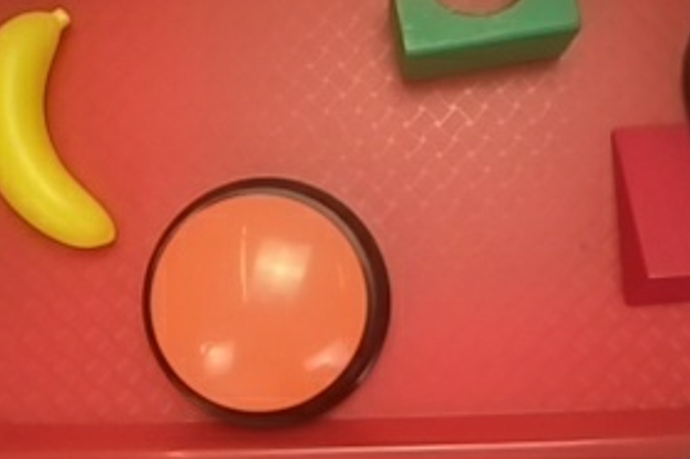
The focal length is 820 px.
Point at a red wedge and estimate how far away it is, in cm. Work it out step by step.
Position in the image: (666, 214)
Edge pixels: (660, 126), (677, 302)
Span in the image = √((677 - 660)² + (302 - 126)²) = 177 px
Actual span ≈ 6.4 cm
Distance = focal length · actual span / span in the image = 820 · 6.4 / 177 = 29.6 cm
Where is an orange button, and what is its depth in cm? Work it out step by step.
Position in the image: (264, 296)
Edge pixels: (265, 179), (265, 423)
Span in the image = 423 - 179 = 244 px
Actual span ≈ 7.9 cm
Distance = focal length · actual span / span in the image = 820 · 7.9 / 244 = 26.5 cm
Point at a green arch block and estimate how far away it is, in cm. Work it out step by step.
Position in the image: (485, 28)
Edge pixels: (395, 30), (577, 0)
Span in the image = √((577 - 395)² + (30 - 0)²) = 184 px
Actual span ≈ 6.5 cm
Distance = focal length · actual span / span in the image = 820 · 6.5 / 184 = 29.0 cm
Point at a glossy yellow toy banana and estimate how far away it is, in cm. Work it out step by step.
Position in the image: (33, 127)
Edge pixels: (9, 21), (58, 242)
Span in the image = √((58 - 9)² + (242 - 21)²) = 226 px
Actual span ≈ 8.3 cm
Distance = focal length · actual span / span in the image = 820 · 8.3 / 226 = 30.1 cm
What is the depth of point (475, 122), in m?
0.305
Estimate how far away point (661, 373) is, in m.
0.299
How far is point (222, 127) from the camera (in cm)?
30.2
